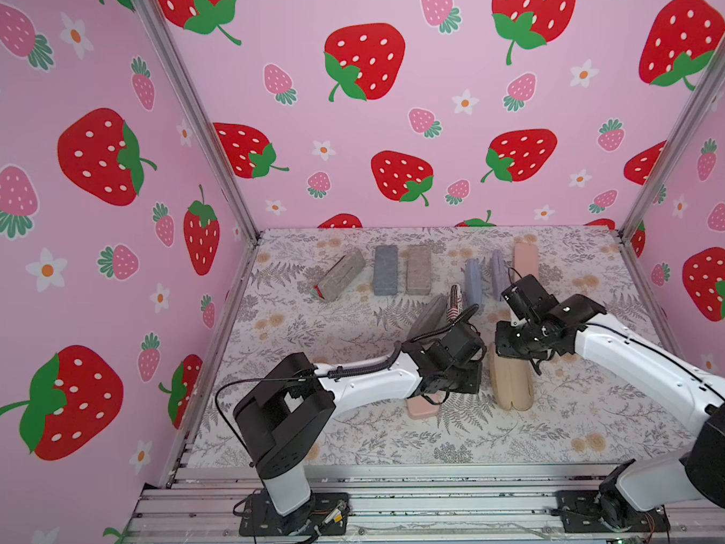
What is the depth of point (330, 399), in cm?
46.7
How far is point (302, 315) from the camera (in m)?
1.048
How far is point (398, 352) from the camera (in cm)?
60.4
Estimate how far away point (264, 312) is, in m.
1.055
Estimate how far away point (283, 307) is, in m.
1.062
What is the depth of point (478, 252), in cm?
119.4
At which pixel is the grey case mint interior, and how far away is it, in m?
(418, 271), 1.105 m
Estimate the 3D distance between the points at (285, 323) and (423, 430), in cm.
45.2
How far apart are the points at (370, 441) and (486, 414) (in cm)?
26.1
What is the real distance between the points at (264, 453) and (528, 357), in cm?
49.1
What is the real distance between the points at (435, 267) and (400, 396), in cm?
58.4
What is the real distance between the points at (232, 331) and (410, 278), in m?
0.485
